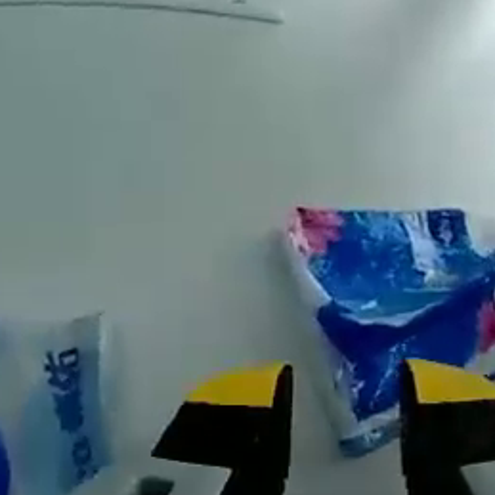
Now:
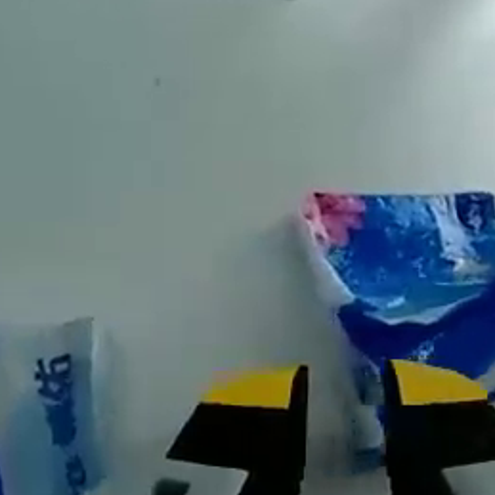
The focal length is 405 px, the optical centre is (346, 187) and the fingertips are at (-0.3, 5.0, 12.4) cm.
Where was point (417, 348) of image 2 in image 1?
[391, 349]
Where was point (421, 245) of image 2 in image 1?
[394, 257]
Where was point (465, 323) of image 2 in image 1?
[436, 328]
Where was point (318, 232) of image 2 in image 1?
[300, 244]
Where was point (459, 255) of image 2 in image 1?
[429, 266]
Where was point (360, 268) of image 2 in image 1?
[337, 275]
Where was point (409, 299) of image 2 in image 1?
[381, 303]
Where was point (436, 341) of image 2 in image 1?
[408, 343]
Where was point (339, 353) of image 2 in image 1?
[319, 352]
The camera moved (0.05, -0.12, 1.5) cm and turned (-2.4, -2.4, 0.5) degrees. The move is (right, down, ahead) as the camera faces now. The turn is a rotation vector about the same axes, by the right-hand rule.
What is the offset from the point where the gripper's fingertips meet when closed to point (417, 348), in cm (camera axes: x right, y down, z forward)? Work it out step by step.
Same point in image 1: (391, 349)
Lens distortion: noticeable, but triangulation still works here
Without the rotation = (391, 349) rotated by (2.4, 2.4, -0.5) degrees = (409, 330)
Disparity in y = 330 − 348 = -18 px
Pixels from centre = 330 − 187 = 143 px
Depth = (focal length × move down − pixels from centre × move ahead) / disparity = (405 × (-0.12) − 143 × 1.5) / (-18) = (-48.6 − 214.5) / (-18) = -263.1 / (-18) = 14.6 cm
Right of the camera ≈ 2.8 cm
Down from the camera ≈ 6.2 cm
Offset = (right, down, depth) − fingertips = (2.8, 6.2, 14.6) − (-0.3, 5.0, 12.4) = (3.1, 1.2, 2.2) cm
If I closed now, would that point be between the fingertips? no
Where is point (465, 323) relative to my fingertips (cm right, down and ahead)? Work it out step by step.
Same point in image 1: (436, 328)
Lens distortion: too large to triangulate
Depth by eye ≈ 16.2 cm
Right of the camera ≈ 5.1 cm
Down from the camera ≈ 5.9 cm
Offset = (right, down, depth) − fingertips = (5.1, 5.9, 16.2) − (-0.3, 5.0, 12.4) = (5.4, 0.9, 3.8) cm
If I closed now, would that point be between the fingertips? no
